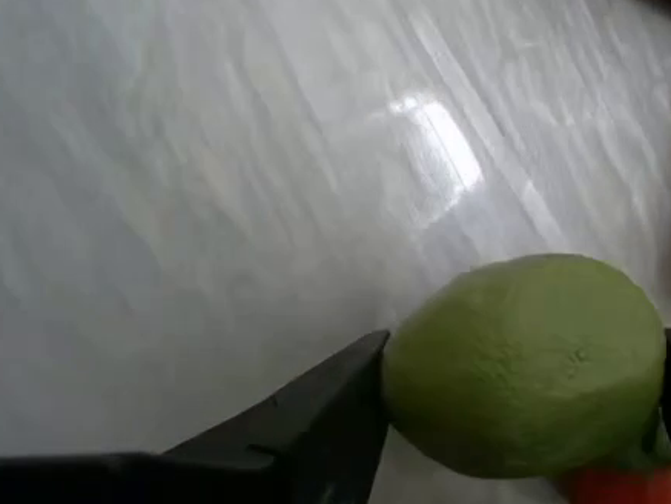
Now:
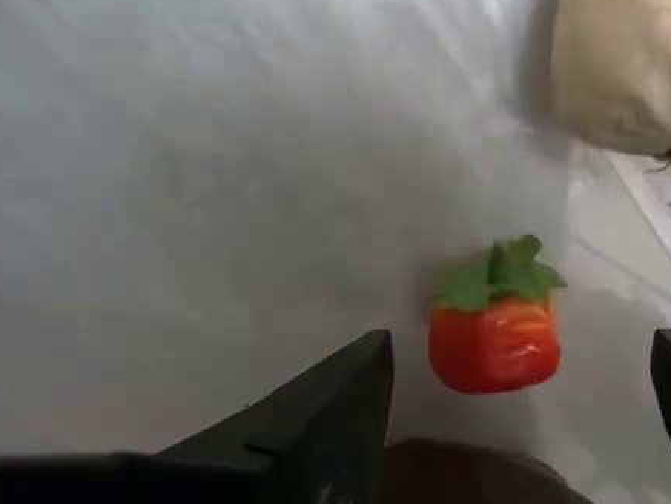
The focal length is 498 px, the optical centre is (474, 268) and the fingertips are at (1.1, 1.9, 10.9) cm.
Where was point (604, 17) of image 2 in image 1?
out of view
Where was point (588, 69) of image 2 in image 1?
out of view
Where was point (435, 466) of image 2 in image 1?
out of view
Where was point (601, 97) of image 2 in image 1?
out of view
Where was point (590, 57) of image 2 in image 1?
out of view
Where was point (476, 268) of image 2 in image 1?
[636, 432]
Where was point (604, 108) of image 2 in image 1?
out of view
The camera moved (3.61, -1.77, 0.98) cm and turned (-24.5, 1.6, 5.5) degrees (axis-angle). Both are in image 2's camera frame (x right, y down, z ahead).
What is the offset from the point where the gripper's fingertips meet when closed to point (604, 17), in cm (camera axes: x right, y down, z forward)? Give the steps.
Match in image 1: out of view, so can't triangulate
Depth ≈ 9.1 cm
Right of the camera = (x - centre x) · depth / focal length = (604 - 474) · 9.1 / 498 = 2.4 cm
Down from the camera = (y - centre y) · depth / focal length = (17 - 268) · 9.1 / 498 = -4.6 cm
From the fingertips = (right, down, depth) - fingertips = (2.4, -4.6, 9.1) - (1.1, 1.9, 10.9) = (1.3, -6.5, -1.8) cm
Between the fingers? no
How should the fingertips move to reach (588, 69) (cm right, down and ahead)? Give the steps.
Match in image 1: out of view, so can't triangulate
Depth ≈ 9.6 cm
Right of the camera = (x - centre x) · depth / focal length = (588 - 474) · 9.6 / 498 = 2.2 cm
Down from the camera = (y - centre y) · depth / focal length = (69 - 268) · 9.6 / 498 = -3.8 cm
From the fingertips = (right, down, depth) - fingertips = (2.2, -3.8, 9.6) - (1.1, 1.9, 10.9) = (1.1, -5.7, -1.3) cm
Between the fingers? no
